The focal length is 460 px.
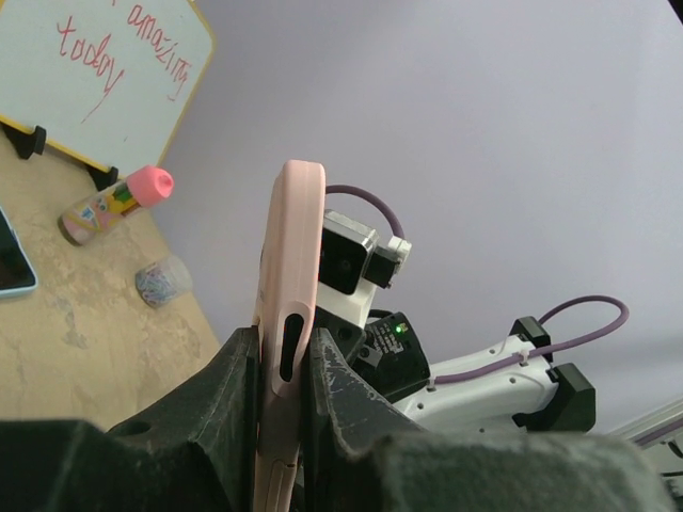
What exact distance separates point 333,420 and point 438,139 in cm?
76.6

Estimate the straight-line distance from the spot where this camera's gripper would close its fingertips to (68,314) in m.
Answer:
0.38

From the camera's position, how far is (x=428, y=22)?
0.79 m

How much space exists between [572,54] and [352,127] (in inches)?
14.86

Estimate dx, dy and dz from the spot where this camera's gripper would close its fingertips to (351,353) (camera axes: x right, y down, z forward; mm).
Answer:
(23, 29, 114)

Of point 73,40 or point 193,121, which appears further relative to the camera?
point 193,121

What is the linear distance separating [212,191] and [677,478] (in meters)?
0.85

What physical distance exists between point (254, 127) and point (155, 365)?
44.9 centimetres

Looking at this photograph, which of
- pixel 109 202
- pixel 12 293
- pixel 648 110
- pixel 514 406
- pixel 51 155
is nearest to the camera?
pixel 12 293

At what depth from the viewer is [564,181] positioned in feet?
2.57

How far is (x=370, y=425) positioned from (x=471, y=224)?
75.1cm

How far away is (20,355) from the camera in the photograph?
1.148ft

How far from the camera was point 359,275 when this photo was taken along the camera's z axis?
0.933ft

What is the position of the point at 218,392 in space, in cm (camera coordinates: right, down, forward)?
(-2.4, 2.7, 8.9)

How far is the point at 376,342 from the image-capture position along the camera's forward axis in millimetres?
347

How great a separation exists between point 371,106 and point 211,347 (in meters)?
0.49

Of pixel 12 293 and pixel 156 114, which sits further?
pixel 156 114

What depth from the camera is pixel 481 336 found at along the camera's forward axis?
79.3 cm

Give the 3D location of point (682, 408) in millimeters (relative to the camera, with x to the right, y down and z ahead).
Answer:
(551, 247, 774)

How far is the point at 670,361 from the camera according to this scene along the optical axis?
30.88 inches

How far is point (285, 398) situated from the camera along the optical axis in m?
0.12

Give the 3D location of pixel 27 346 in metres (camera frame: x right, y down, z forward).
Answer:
(-0.262, 0.075, 0.361)

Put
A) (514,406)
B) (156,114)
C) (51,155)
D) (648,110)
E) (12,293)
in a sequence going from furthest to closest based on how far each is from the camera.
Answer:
1. (648,110)
2. (156,114)
3. (51,155)
4. (514,406)
5. (12,293)

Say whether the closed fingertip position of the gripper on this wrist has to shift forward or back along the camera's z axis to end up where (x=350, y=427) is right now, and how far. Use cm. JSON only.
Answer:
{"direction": "back", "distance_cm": 7.4}

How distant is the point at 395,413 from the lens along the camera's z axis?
0.08 m

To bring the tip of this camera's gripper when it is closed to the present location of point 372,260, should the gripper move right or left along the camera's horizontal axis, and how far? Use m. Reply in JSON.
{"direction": "right", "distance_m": 0.037}

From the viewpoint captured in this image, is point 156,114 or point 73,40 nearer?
point 73,40
